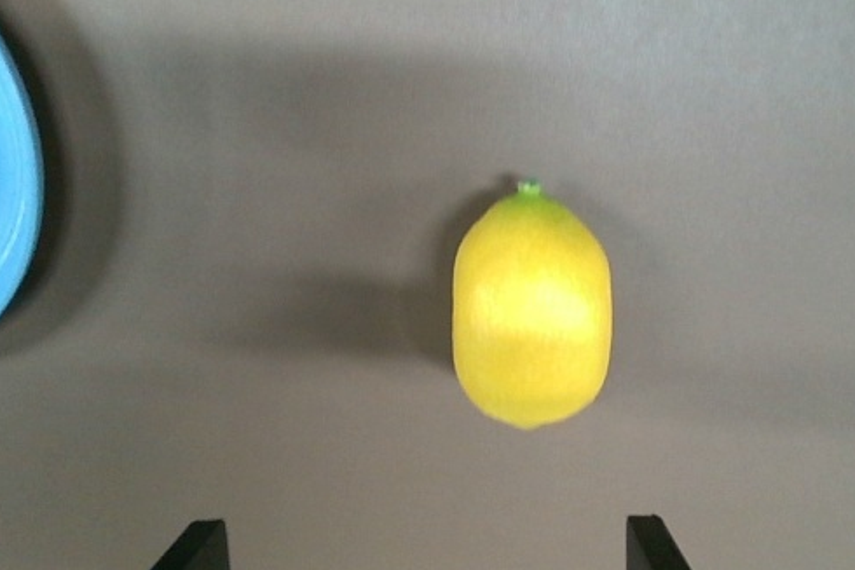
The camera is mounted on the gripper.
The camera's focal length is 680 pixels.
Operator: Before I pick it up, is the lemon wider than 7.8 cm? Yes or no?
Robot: No.
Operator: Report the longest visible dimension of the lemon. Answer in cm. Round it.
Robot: 9 cm.
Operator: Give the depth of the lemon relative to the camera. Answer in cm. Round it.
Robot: 22 cm.
